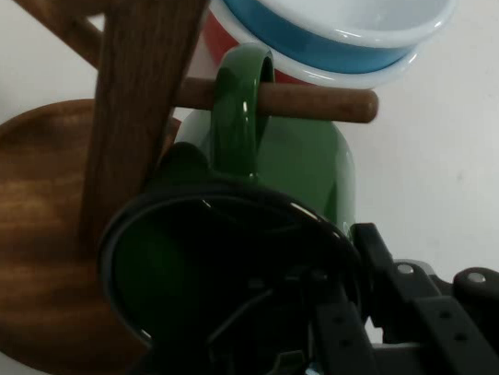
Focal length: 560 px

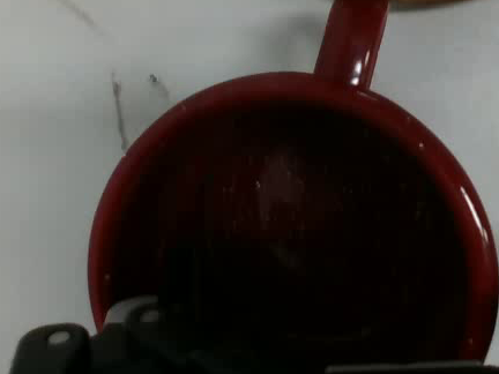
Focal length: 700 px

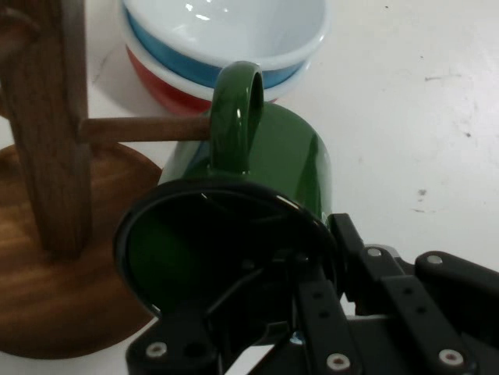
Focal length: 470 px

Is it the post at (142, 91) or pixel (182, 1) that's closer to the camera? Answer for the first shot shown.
pixel (182, 1)
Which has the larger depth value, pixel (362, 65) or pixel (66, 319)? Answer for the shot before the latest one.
pixel (66, 319)
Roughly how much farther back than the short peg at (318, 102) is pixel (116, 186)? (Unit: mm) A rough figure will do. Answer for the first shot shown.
46
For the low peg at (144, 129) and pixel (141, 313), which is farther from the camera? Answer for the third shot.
pixel (141, 313)
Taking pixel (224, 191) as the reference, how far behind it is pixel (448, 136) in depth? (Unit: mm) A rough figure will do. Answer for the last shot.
268
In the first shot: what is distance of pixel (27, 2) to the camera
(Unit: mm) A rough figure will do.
148
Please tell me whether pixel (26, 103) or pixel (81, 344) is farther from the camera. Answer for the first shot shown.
pixel (26, 103)
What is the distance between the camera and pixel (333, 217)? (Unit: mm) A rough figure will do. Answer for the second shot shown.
221
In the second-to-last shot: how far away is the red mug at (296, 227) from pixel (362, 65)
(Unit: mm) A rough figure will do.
70
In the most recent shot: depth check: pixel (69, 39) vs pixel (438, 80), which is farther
pixel (438, 80)
